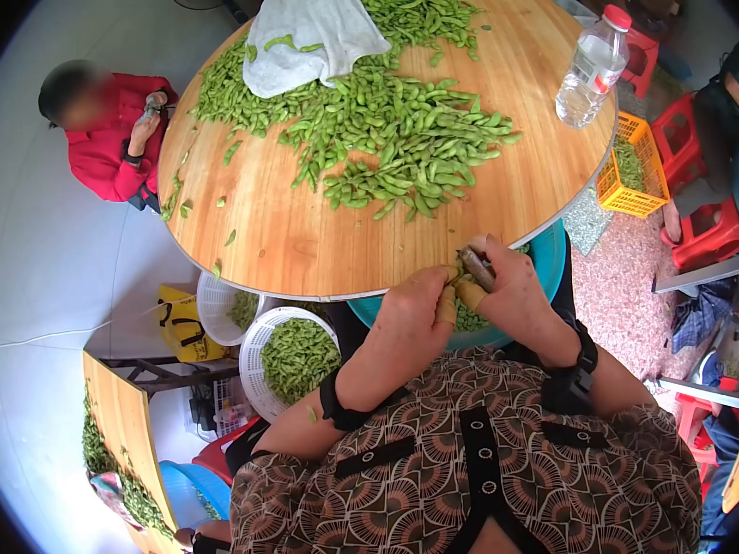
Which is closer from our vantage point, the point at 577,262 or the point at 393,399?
the point at 393,399

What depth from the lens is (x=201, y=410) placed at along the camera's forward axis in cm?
104.5

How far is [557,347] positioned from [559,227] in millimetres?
285

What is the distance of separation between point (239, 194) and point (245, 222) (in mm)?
62

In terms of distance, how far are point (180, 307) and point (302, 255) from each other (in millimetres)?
967

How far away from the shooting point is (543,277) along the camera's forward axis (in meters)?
0.437

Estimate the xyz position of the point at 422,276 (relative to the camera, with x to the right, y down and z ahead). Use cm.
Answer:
(4.8, -0.1, 25.6)

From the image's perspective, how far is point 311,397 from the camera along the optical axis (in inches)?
10.93

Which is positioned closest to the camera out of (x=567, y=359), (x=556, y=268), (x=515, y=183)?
(x=567, y=359)

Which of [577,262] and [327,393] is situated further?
[577,262]

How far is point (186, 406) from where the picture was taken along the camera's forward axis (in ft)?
3.517

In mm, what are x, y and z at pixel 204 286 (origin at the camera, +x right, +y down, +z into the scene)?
(-736, 46, 1113)

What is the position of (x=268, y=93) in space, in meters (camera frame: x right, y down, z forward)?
(-0.195, -0.347, 0.433)

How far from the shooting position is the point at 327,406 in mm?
256

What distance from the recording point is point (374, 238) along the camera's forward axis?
0.366 meters

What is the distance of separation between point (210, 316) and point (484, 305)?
1.179m

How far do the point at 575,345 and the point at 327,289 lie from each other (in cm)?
30.0

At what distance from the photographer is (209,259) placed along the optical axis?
445 millimetres

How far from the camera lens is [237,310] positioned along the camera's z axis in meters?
1.206

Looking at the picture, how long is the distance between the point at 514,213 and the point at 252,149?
0.454 m

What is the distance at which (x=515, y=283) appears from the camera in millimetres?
233

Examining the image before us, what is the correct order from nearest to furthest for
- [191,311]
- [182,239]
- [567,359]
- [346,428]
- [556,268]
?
[567,359], [346,428], [556,268], [182,239], [191,311]
